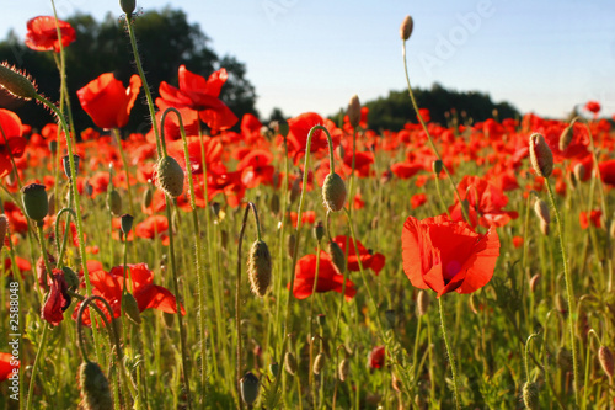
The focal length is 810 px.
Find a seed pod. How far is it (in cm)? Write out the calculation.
Location: (258, 267)
Opposite edges: (258, 240), (260, 297)
Span in pixels = sqrt((260 - 258)**2 + (297 - 240)**2) = 57 px
True span ~ 2.1 cm
Depth = focal length * true span / span in pixels = 810 * 2.1 / 57 = 29.8 cm
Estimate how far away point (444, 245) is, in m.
0.290
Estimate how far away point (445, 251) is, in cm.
29.0
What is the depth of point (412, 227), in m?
0.292
